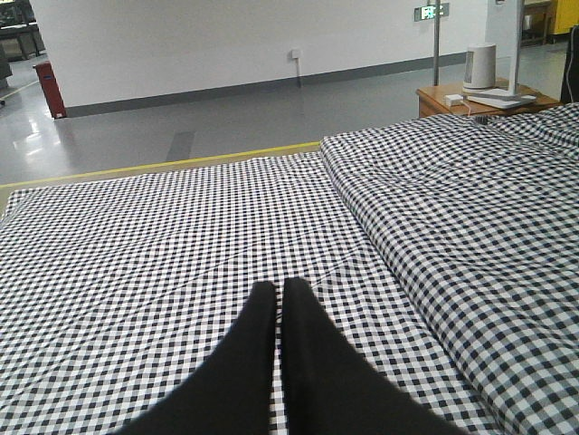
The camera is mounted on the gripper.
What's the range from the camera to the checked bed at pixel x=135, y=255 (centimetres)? 104.6 cm
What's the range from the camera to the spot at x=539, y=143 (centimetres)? 118.5 cm
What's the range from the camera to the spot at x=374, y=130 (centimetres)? 141.4 cm
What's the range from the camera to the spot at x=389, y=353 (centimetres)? 68.4 cm
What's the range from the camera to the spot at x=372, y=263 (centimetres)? 89.5 cm
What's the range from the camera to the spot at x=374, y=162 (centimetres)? 122.6 cm
